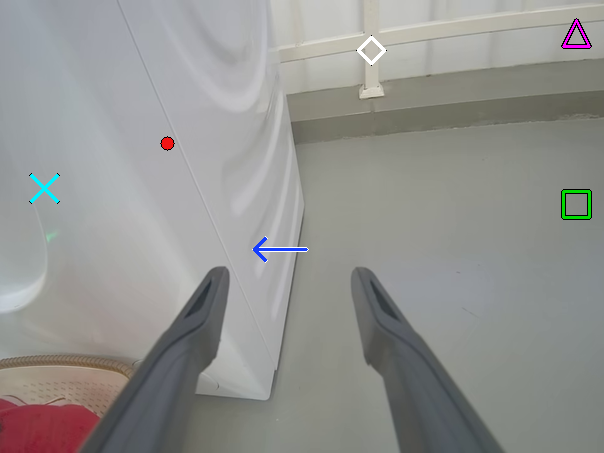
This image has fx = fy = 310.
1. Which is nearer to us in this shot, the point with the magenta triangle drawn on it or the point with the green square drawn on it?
The point with the green square drawn on it sits closer.
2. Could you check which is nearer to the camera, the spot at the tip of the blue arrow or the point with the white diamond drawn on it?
Closer: the spot at the tip of the blue arrow
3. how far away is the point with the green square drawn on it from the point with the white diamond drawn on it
Approximately 22.4 inches.
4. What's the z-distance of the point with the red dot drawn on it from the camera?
Roughly 7.3 inches.
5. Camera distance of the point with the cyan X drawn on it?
Its depth is about 6.6 inches.
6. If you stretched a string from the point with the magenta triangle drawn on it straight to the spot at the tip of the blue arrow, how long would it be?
roughly 43.1 inches
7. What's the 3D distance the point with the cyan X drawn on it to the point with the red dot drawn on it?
Estimated: 3.0 inches.
